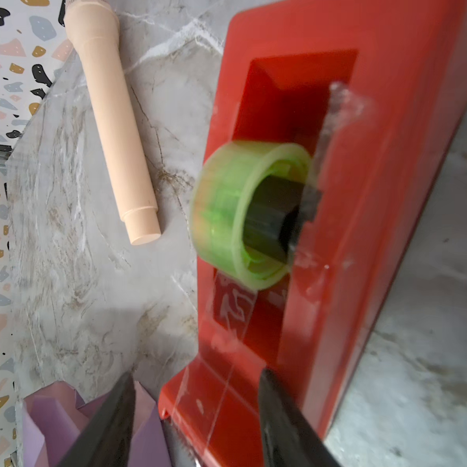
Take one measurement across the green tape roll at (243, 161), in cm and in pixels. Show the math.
Real size ≈ 3.6 cm
Opposite edges: (231, 276), (259, 142)
Size in pixels = √((259 - 231)² + (276 - 142)²) = 137 px
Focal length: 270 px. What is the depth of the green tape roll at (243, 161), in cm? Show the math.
Depth = focal length × real size / size in pixels = 270 × 3.6 / 137 = 7.1 cm
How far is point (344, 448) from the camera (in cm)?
12.2
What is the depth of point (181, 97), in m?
0.202
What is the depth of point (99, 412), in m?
0.074
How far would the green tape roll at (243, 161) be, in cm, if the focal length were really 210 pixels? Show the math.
Depth = focal length × real size / size in pixels = 210 × 3.6 / 137 = 5.5 cm
